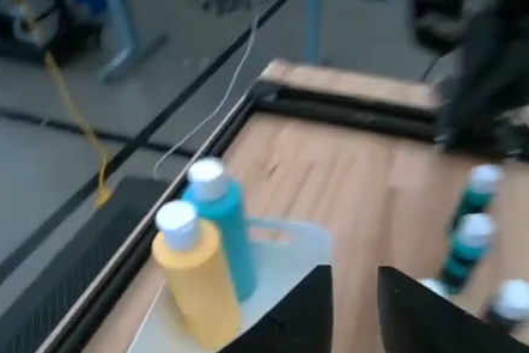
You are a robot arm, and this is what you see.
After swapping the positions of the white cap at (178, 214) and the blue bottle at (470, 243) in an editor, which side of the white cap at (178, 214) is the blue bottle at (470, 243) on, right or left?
left
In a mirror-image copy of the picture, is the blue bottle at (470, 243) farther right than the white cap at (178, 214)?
no
